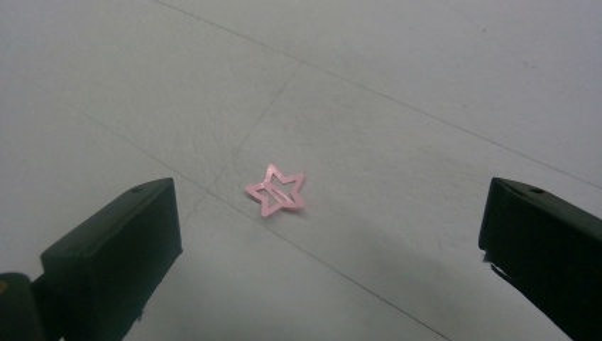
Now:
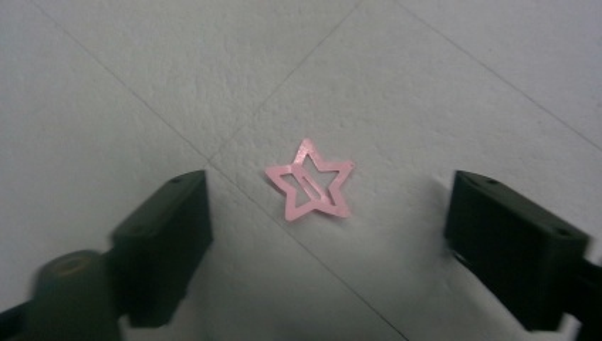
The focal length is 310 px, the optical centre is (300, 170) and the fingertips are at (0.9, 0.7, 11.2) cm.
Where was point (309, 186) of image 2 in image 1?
[277, 194]
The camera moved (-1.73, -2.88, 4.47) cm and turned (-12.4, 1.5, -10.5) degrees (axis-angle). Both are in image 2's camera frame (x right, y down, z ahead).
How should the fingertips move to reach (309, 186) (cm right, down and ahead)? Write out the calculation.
Same point in image 1: (277, 194)
Lens distortion: small
Without the rotation = (277, 194) rotated by (12.4, -1.5, 10.5) degrees = (271, 122)
Parallax in y = 122 − 186 = -64 px
Pixels from centre = 122 − 170 = -48 px
Depth = (focal length × move down − pixels from centre × move ahead) ÷ parallax = (310 × (-2.88) − (-48) × 4.47) ÷ (-64) = (-892.8 − (-214.56)) ÷ (-64) = -678.24 ÷ (-64) = 10.6 cm
Right of the camera = (x − centre x) × depth ÷ focal length = (309 − 300) × 10.6 ÷ 310 = 0.3 cm
Down from the camera = (y − centre y) × depth ÷ focal length = (186 − 170) × 10.6 ÷ 310 = 0.5 cm
From the fingertips = (right, down, depth) − fingertips = (0.3, 0.5, 10.6) − (0.9, 0.7, 11.2) = (-0.6, -0.2, -0.6) cm
Between the fingers? yes
